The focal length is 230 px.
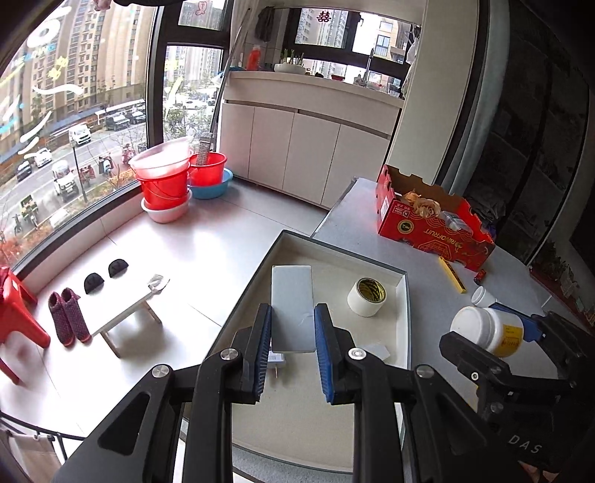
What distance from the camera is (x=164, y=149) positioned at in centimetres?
97.0

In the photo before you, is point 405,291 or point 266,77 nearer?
point 405,291

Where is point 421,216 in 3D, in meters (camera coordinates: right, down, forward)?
(0.253, -0.073, 0.392)

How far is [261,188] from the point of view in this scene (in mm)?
1609

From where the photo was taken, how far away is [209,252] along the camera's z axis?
107.9 centimetres

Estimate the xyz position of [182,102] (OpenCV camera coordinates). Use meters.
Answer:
(-0.732, -1.009, 1.147)

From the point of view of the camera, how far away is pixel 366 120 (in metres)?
1.006

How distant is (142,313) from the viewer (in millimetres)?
758

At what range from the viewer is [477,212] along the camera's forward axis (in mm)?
908

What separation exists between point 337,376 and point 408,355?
203 mm

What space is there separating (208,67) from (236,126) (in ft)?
1.807

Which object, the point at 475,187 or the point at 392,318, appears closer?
the point at 392,318

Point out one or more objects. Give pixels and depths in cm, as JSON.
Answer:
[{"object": "flat grey rectangular block", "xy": [292, 307], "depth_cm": 12.0}]

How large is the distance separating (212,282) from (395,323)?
82.4cm

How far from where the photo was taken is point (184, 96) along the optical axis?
44.40 inches

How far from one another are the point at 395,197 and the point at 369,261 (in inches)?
6.20

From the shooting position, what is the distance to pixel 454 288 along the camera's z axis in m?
0.366

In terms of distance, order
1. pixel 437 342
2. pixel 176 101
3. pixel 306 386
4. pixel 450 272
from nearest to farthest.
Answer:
1. pixel 306 386
2. pixel 437 342
3. pixel 450 272
4. pixel 176 101
